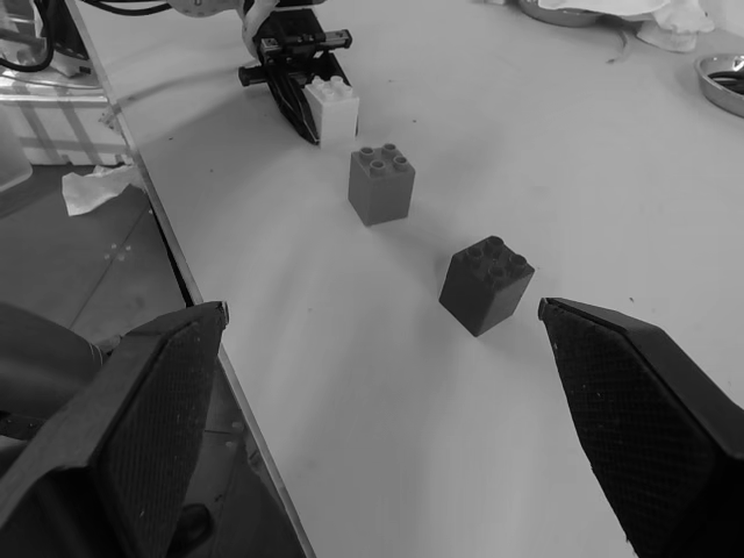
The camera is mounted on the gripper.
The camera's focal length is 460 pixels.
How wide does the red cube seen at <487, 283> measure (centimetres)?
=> 4.7
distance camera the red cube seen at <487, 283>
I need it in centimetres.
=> 22.4
